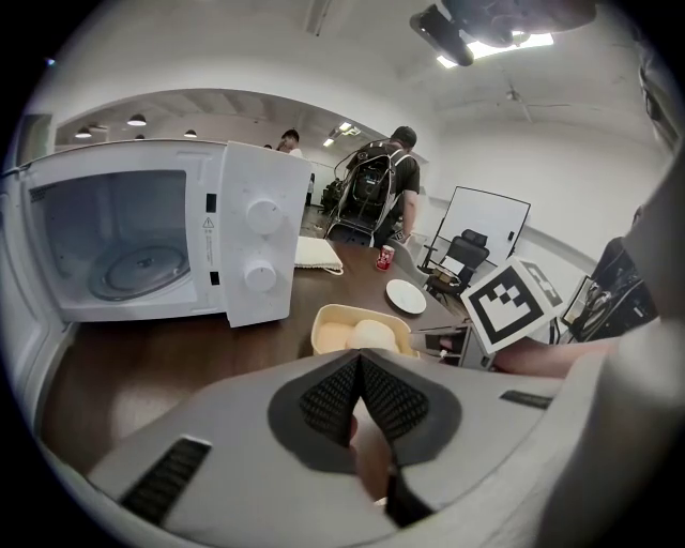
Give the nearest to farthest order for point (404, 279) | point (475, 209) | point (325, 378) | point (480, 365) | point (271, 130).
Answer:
point (325, 378) → point (480, 365) → point (404, 279) → point (475, 209) → point (271, 130)

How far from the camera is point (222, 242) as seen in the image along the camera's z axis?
148 millimetres

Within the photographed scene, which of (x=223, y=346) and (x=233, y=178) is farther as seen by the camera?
(x=223, y=346)

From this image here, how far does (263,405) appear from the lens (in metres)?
0.046

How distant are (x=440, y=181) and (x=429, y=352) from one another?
3237mm

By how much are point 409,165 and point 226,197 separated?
1008 millimetres

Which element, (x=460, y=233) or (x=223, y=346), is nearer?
(x=223, y=346)

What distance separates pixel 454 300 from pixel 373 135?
9.288ft

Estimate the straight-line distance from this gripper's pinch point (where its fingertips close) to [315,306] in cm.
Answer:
23.6

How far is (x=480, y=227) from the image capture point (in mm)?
1815

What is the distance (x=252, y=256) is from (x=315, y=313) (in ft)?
0.584

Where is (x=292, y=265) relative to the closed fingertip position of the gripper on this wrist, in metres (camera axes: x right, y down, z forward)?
(-0.087, -0.061, 0.106)

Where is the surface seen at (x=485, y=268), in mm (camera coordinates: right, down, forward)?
(1795, -43, 1779)

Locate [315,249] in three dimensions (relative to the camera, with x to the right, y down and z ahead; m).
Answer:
(-0.122, -0.076, 0.557)

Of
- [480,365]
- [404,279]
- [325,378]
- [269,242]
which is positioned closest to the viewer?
[325,378]

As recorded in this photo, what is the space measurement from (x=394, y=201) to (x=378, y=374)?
997mm

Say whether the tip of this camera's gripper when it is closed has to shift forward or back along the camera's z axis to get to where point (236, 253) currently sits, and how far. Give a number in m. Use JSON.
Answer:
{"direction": "forward", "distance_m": 0.052}

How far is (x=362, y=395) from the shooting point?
0.096 m

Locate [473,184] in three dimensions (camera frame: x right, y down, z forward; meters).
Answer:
(1.889, -1.330, 1.940)

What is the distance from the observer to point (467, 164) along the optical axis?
6.529 ft

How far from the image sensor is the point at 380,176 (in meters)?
0.809

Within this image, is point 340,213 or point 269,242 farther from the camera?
point 340,213

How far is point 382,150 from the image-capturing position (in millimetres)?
777

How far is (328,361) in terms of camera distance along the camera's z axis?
0.290 feet

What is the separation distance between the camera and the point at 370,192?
863 millimetres

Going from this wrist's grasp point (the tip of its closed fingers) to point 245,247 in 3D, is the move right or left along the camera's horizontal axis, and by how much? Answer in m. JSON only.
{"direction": "left", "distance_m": 0.128}

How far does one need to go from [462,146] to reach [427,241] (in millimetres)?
1830
